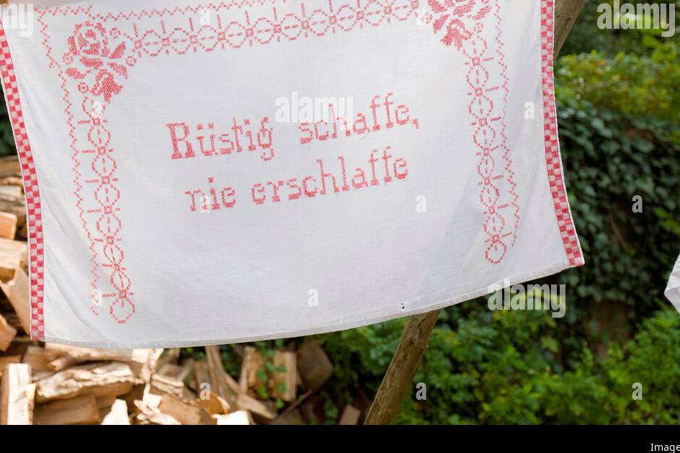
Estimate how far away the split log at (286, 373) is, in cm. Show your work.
Edge pixels: (284, 350), (290, 402)
Actual size: about 31.3 cm
Size in the image = sqrt((290 - 284)^2 + (402 - 350)^2) = 52 px
Focal length: about 750 px
Depth = focal length * actual size / size in the image = 750 * 31.3 / 52 = 451.4 cm
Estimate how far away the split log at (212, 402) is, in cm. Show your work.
Edge pixels: (198, 395), (224, 414)
Actual size: about 17.1 cm
Size in the image = sqrt((224 - 198)^2 + (414 - 395)^2) = 32 px
Depth = focal length * actual size / size in the image = 750 * 17.1 / 32 = 400.8 cm
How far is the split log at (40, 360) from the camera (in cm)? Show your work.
Edge pixels: (28, 346), (48, 375)
Actual size: about 15.7 cm
Size in the image = sqrt((48 - 28)^2 + (375 - 346)^2) = 35 px
Depth = focal length * actual size / size in the image = 750 * 15.7 / 35 = 336.4 cm
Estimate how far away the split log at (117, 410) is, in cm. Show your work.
Edge pixels: (100, 422), (131, 422)
Actual size: about 13.9 cm
Size in the image = 131 - 100 = 31 px
Depth = focal length * actual size / size in the image = 750 * 13.9 / 31 = 336.3 cm
